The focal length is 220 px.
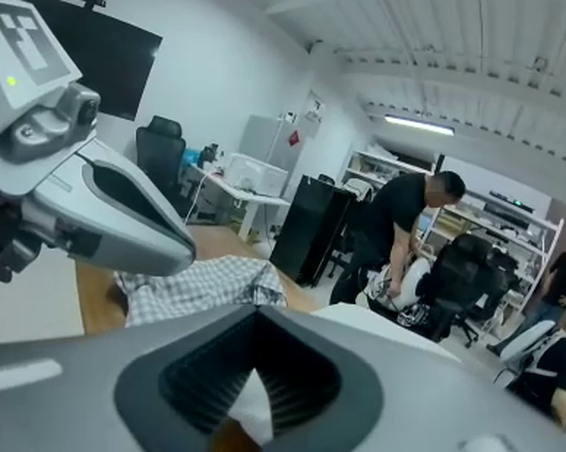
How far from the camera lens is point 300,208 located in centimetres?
188.8

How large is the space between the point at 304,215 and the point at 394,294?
35.45 inches

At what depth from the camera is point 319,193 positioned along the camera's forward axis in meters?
1.807

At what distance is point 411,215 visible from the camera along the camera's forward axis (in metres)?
1.279

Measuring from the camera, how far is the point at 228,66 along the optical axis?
1.901m

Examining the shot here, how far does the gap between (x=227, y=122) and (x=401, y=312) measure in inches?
89.82

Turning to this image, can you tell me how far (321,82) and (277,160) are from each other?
4.968 ft

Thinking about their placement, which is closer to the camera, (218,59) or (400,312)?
(400,312)

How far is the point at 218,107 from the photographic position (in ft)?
6.692

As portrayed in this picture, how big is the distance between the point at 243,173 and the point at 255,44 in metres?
1.607

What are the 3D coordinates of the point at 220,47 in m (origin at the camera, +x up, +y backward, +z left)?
(1.752, -1.747, 0.601)

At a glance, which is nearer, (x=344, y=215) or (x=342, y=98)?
(x=344, y=215)

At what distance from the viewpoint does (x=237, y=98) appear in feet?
6.984

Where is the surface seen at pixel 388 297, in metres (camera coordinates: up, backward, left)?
(-0.454, -1.336, -0.655)

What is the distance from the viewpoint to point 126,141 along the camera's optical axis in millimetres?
1615

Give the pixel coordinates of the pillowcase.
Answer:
[198,293]

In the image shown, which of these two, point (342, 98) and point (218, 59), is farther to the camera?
point (342, 98)

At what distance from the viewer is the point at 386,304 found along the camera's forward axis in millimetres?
1346
